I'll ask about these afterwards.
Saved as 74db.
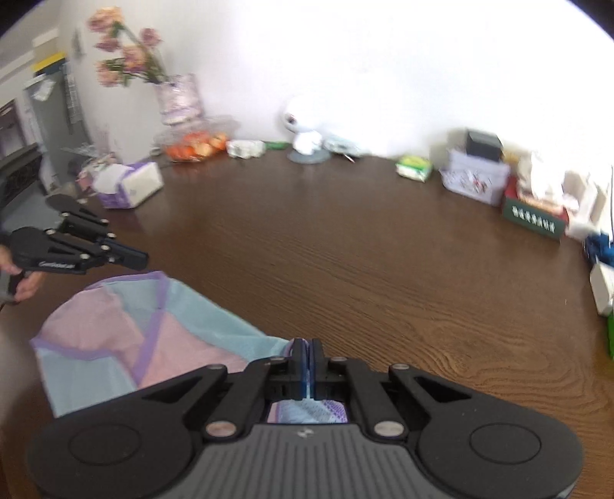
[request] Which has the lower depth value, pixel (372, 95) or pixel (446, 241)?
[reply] Pixel (446, 241)
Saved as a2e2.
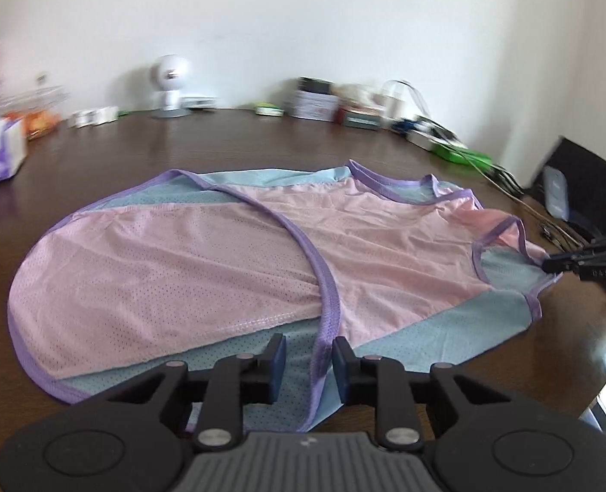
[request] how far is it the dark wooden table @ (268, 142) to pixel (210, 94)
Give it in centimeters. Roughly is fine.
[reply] 29 centimetres
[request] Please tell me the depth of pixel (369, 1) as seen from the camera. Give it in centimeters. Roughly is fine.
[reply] 62 centimetres
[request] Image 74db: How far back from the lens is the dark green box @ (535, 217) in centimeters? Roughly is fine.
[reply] 29 centimetres
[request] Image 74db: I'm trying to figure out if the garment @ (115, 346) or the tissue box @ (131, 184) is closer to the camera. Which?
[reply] The garment
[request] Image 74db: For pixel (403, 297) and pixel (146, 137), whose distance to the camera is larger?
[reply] Pixel (146, 137)
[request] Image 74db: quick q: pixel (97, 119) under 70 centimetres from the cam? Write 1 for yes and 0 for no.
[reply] 0
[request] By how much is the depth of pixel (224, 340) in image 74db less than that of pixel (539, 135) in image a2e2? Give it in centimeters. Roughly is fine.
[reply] 81 centimetres
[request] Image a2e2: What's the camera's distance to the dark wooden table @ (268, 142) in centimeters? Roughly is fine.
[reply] 51 centimetres
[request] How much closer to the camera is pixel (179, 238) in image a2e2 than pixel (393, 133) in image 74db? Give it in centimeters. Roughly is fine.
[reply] 25 centimetres
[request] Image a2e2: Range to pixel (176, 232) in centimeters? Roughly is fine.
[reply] 23 centimetres
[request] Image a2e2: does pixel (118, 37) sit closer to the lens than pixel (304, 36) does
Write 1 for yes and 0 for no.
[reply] 1
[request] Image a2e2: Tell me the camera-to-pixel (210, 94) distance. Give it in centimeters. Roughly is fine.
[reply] 67 centimetres
